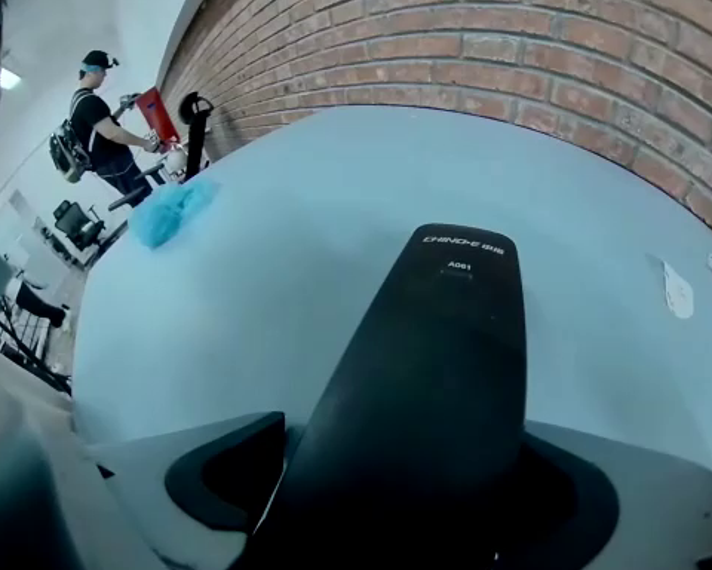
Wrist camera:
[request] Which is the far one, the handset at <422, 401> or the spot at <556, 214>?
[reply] The spot at <556, 214>
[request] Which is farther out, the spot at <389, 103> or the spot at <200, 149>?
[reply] The spot at <200, 149>
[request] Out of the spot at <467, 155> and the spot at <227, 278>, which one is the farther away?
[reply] The spot at <467, 155>
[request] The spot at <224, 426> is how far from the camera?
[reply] About 0.086 meters
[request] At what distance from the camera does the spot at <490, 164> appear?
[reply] About 0.231 meters
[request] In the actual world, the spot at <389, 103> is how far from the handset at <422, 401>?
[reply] About 0.662 meters
